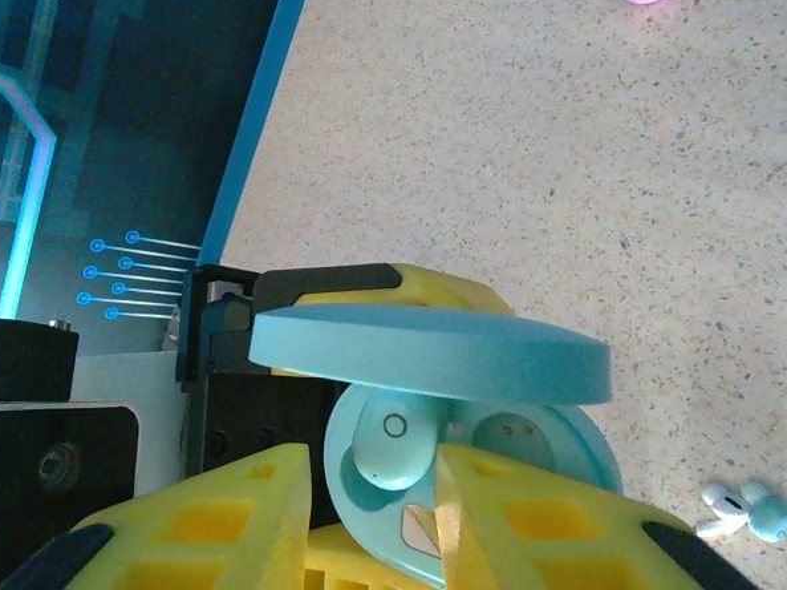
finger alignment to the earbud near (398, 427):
0.5 centimetres right, then 0.2 centimetres up
